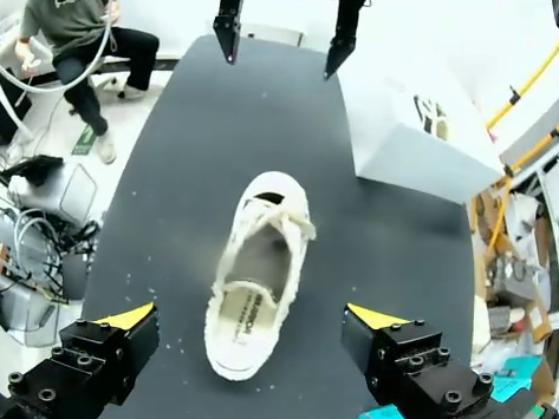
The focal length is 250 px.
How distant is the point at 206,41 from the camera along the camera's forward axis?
1.704 ft

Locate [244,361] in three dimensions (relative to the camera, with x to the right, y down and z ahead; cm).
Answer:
(-3.5, 16.5, 23.2)

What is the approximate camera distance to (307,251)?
1.121ft

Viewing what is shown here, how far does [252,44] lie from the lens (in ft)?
1.773

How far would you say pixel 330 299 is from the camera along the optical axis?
0.321 metres

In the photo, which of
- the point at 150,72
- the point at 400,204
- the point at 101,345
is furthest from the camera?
the point at 150,72

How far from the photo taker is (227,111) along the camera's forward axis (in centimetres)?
42.0

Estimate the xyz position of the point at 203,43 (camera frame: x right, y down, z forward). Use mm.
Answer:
(-179, -431, 515)

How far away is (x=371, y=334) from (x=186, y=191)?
32.1 cm

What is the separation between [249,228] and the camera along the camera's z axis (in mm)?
248

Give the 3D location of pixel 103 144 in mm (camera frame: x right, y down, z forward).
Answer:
(-966, -381, 1106)

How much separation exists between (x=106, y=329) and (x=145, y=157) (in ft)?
1.157

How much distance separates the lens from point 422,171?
37.7 cm

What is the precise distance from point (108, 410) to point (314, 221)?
40.9 centimetres

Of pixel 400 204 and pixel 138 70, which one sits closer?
pixel 400 204

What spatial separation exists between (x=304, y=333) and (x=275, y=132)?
0.320m

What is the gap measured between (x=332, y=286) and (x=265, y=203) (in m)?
0.153

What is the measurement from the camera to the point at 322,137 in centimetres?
43.5

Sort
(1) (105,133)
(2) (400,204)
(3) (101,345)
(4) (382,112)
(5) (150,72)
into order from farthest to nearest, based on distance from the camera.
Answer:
(5) (150,72) > (1) (105,133) > (2) (400,204) > (4) (382,112) > (3) (101,345)

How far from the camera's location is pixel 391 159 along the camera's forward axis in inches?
14.33

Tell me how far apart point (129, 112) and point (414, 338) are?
169.0 centimetres

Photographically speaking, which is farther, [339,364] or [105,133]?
[105,133]

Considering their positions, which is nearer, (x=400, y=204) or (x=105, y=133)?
(x=400, y=204)
